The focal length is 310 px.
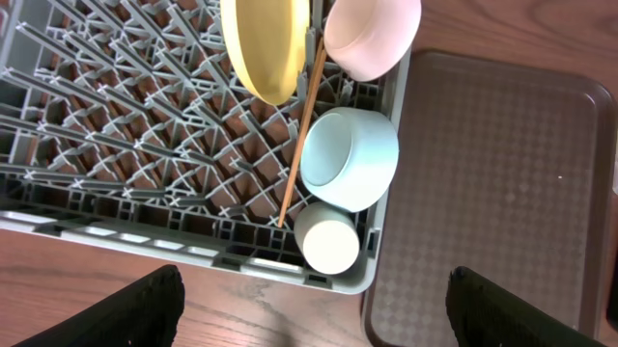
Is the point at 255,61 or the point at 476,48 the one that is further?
the point at 476,48

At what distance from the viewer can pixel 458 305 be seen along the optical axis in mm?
89

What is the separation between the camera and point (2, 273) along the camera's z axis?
416 mm

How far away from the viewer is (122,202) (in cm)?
40.7

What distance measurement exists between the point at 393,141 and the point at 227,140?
218 mm

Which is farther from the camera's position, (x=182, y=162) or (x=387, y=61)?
(x=182, y=162)

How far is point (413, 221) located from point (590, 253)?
241mm

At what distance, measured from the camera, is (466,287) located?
84mm

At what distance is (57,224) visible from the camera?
345 mm

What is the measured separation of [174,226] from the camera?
1.350 feet

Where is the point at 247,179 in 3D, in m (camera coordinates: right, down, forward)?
(-0.085, 0.007, 0.420)

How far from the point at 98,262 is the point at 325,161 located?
1.117 feet

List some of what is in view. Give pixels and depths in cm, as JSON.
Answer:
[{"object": "yellow plate", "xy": [266, 43], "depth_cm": 35.4}, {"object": "small white cup", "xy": [328, 244], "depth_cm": 31.7}, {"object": "large dark brown tray", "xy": [492, 193], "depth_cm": 42.4}, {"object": "grey dishwasher rack", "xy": [115, 145], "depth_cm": 40.8}, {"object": "white-pinkish bowl", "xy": [372, 35], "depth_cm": 32.5}, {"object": "light blue bowl", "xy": [350, 158], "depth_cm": 30.3}]

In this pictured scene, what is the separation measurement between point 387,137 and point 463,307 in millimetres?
242

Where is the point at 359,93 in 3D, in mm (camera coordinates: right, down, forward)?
(64, -107, 420)

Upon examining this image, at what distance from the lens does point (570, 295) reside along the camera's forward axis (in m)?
0.41

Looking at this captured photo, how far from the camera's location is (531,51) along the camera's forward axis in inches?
17.40
